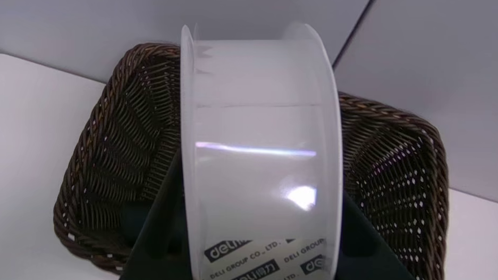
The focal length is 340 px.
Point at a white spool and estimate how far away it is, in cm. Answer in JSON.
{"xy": [260, 109], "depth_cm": 8.1}
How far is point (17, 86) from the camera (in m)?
0.417
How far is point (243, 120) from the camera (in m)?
0.079
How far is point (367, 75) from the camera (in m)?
0.289
